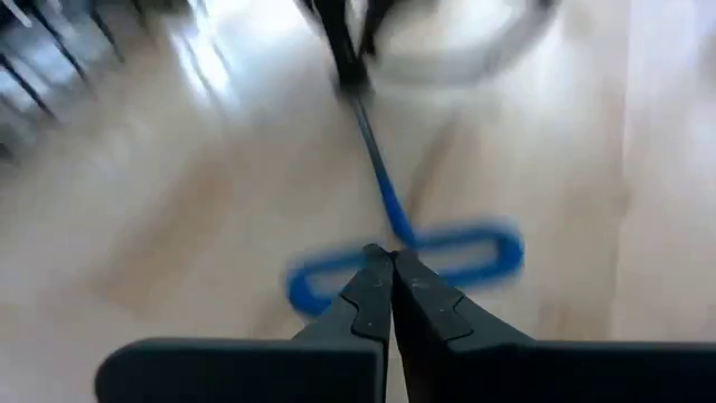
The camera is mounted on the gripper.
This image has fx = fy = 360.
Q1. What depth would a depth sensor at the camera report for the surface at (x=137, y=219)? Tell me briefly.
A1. About 16.4 cm from the camera.

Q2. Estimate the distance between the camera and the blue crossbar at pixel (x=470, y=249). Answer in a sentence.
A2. I'd say 15.5 cm.

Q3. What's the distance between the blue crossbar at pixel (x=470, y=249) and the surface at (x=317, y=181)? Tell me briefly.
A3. ~7.7 cm

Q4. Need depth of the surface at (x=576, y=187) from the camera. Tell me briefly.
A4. 17.5 cm.

